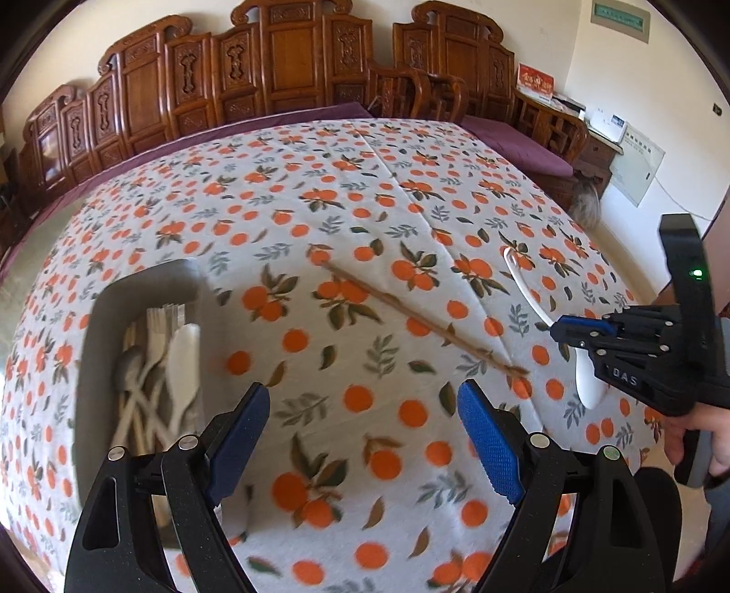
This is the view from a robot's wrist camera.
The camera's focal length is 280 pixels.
<question>Check whether the distance from the camera to pixel (236, 243) exceeds 60 centimeters. Reply YES or NO.</question>
<answer>NO.</answer>
<question>Estimate depth: pixel (457, 415). A rough figure will do.</question>
<answer>Approximately 19 centimeters.</answer>
<question>Compare pixel (342, 530) with pixel (147, 394): which one is closer to the camera?</question>
<answer>pixel (342, 530)</answer>
<question>What depth does the camera see pixel (414, 308) at? A rough figure will do.</question>
<answer>Somewhere near 24 centimeters.</answer>
<question>Any idea how far pixel (281, 287) is from pixel (342, 530)? A rough figure will do.</question>
<answer>Roughly 21 centimeters.</answer>
<question>Give me the range from the camera to pixel (545, 366). A rough figure will do.</question>
<answer>Depth: 21 centimeters.</answer>
<question>is pixel (281, 287) closer than 50 centimeters to the camera
Reply YES or NO.</question>
<answer>YES.</answer>
